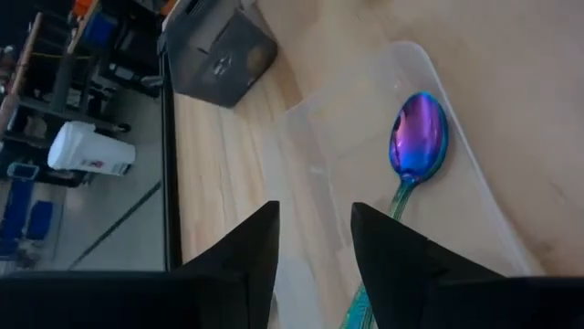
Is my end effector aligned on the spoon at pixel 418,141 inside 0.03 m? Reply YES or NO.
NO
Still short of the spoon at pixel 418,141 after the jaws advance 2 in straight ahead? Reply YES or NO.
YES
